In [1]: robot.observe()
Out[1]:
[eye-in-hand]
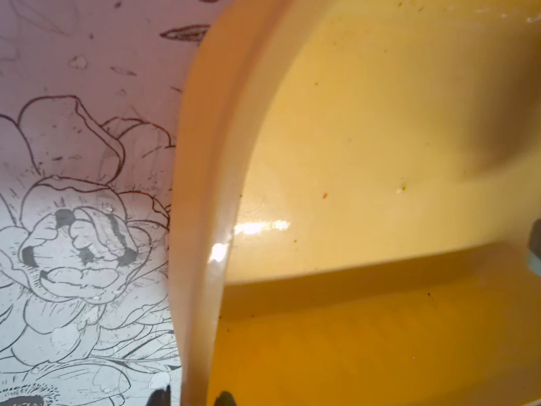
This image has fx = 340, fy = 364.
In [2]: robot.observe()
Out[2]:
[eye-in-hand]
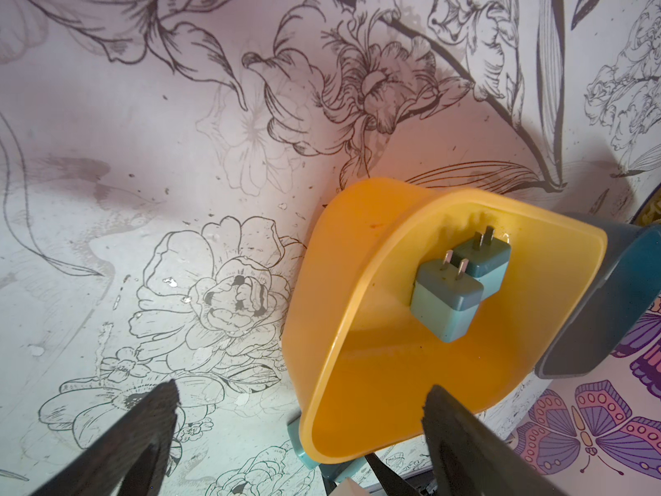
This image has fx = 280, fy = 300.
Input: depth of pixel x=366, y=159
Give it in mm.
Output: around 169 mm
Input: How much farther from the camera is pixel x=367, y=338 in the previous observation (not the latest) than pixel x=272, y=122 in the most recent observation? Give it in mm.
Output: 48 mm
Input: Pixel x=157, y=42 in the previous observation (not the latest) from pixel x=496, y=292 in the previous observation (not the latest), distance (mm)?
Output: around 227 mm
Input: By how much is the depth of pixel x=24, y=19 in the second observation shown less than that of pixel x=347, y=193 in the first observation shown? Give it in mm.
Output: 80 mm
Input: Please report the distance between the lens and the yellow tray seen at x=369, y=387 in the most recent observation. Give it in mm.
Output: around 219 mm
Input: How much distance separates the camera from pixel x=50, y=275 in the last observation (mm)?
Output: around 111 mm
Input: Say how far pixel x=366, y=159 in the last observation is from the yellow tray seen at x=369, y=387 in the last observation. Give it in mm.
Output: around 158 mm
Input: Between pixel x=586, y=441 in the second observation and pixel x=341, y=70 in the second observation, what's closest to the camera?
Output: pixel x=341, y=70 in the second observation
